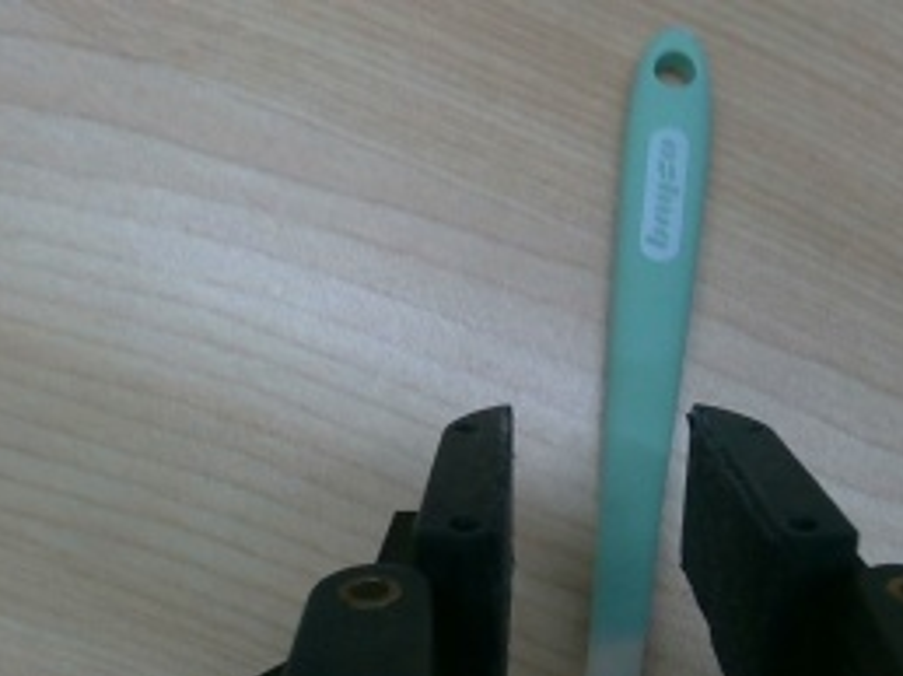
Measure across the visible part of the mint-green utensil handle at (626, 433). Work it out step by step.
True span ≈ 1.2 cm
Endpoints: (599, 431), (669, 438)
Span in pixels = √((669 - 599)² + (438 - 431)²) = 70 px
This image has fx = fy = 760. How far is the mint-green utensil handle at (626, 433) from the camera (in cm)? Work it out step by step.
Distance = focal length · true span / span in pixels = 760 · 1.2 / 70 = 13.0 cm
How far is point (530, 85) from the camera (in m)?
0.143
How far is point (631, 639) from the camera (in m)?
0.130
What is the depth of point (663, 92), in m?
0.138
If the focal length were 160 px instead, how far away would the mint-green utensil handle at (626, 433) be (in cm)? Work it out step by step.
Distance = focal length · true span / span in pixels = 160 · 1.2 / 70 = 2.7 cm
